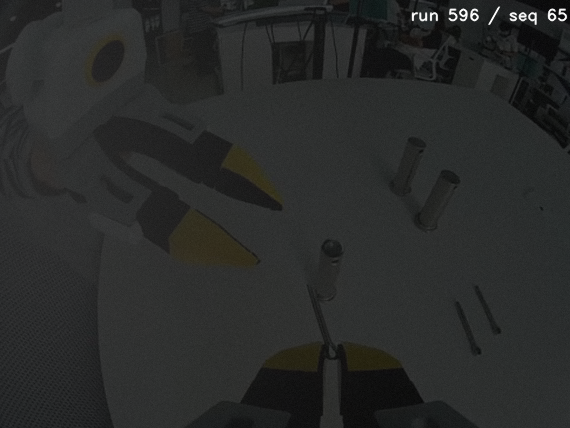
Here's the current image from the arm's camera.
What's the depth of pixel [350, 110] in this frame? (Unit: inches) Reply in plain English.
15.4 in.
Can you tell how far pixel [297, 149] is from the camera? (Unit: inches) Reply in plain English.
About 12.3 in.
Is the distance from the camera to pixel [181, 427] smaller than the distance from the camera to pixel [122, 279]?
Yep
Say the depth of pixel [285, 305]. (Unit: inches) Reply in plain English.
That's 7.1 in.
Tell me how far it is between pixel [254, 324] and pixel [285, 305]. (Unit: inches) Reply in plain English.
~1.1 in
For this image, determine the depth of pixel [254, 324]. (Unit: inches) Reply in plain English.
It's 6.7 in away.
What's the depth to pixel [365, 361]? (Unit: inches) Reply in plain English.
The depth is 3.1 in.
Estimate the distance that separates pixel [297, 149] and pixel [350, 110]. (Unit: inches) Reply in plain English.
Around 6.1 in, point to point.
